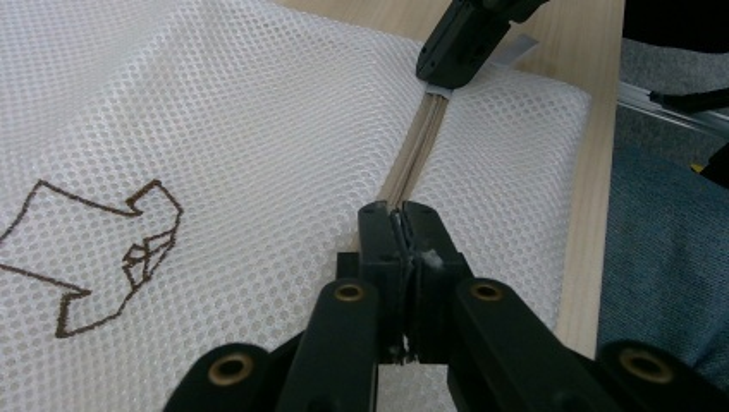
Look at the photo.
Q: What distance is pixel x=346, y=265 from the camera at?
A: 92 mm.
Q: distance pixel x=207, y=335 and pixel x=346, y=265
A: 67 mm.
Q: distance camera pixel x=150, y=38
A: 179 mm.
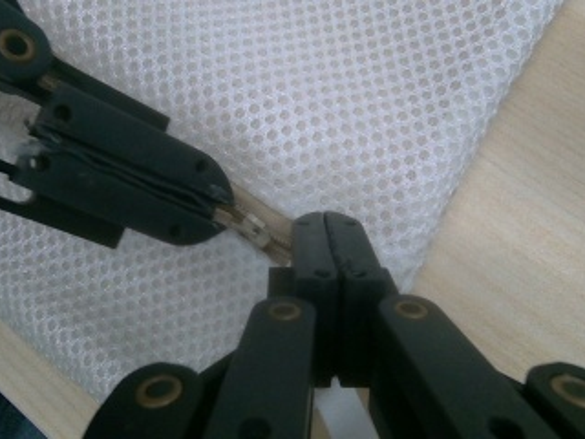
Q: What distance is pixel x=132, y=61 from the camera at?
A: 124 mm.
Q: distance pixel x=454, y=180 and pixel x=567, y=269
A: 39 mm.
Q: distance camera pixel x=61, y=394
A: 123 mm.
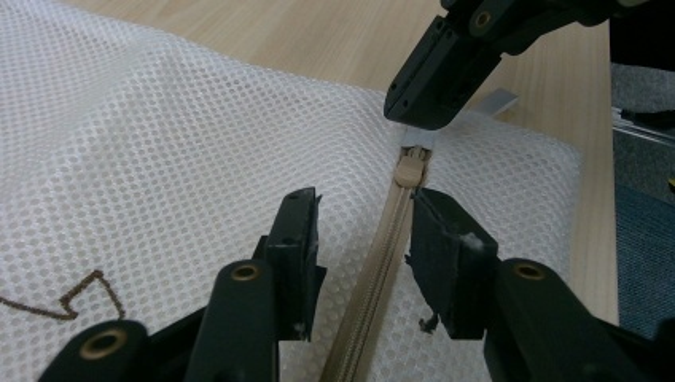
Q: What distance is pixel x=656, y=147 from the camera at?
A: 1151 mm.
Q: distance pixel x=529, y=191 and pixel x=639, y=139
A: 1401 mm.
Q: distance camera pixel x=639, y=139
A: 1165 mm.
